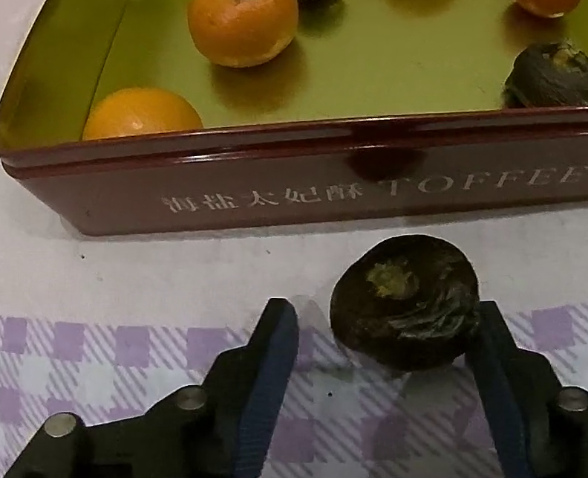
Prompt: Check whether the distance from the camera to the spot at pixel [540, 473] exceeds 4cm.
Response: yes

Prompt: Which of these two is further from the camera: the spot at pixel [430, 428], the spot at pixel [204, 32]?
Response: the spot at pixel [204, 32]

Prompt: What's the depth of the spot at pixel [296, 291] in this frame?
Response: 13.4cm

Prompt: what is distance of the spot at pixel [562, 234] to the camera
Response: 12.6cm

